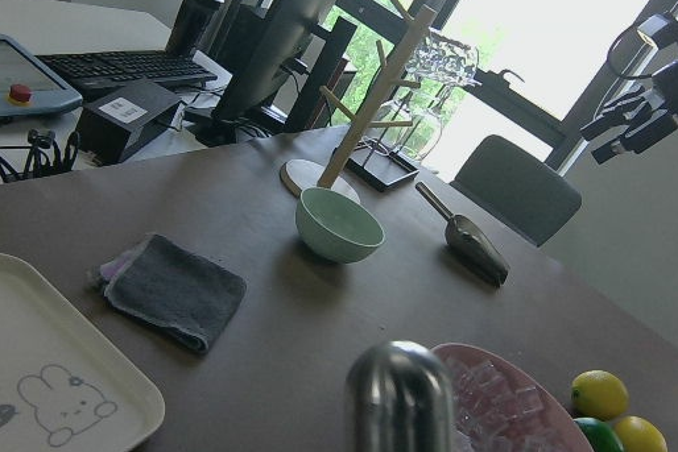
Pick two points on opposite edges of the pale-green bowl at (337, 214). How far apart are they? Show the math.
Real size ≈ 12.9 cm
Opposite edges: (297, 208), (377, 248)
Size in the image = √((377 − 297)² + (248 − 208)²) = 89 px
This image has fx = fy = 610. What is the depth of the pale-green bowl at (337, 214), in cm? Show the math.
Depth = focal length × real size ÷ size in the image = 610 × 12.9 ÷ 89 = 88.4 cm
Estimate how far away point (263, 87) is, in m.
1.121
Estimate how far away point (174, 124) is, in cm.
119.5
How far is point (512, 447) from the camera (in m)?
0.610
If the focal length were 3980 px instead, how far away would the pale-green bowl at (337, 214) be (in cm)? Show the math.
Depth = focal length × real size ÷ size in the image = 3980 × 12.9 ÷ 89 = 576.9 cm
